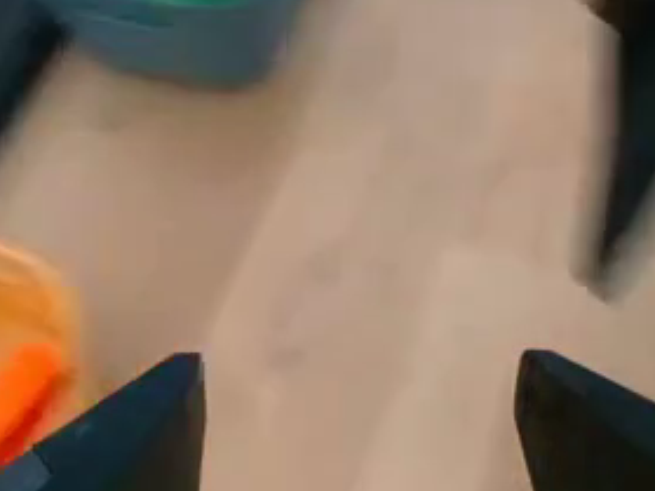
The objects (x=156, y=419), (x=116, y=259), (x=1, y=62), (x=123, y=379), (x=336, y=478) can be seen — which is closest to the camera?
(x=156, y=419)

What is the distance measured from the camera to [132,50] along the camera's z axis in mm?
410

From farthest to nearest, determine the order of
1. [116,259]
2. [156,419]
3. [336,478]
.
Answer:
1. [116,259]
2. [336,478]
3. [156,419]

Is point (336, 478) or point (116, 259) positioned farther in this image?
point (116, 259)

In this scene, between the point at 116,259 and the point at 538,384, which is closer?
the point at 538,384

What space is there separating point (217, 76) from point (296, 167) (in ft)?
0.224

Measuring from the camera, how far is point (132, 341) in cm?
36.1

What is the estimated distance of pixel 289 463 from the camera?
0.330m

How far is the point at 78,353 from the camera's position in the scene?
0.302 m

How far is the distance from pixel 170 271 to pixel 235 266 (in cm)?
3.3

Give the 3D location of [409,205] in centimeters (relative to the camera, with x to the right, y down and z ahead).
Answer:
(4.1, -2.0, 38.6)

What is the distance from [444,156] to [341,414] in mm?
145

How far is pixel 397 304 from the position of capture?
1.187 ft

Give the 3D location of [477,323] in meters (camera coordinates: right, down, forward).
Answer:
(0.069, 0.036, 0.355)

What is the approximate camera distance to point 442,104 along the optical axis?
0.413 metres

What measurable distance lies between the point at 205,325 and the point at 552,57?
0.778 feet

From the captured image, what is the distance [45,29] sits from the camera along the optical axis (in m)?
0.440

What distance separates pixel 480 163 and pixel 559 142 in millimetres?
43

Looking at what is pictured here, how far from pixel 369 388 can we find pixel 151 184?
16.0cm

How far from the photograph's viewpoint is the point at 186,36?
1.251ft

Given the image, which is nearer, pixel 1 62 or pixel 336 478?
pixel 336 478

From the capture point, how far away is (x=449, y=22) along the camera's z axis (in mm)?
439

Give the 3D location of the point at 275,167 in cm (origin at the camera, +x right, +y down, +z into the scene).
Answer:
(-2.8, -4.1, 40.2)
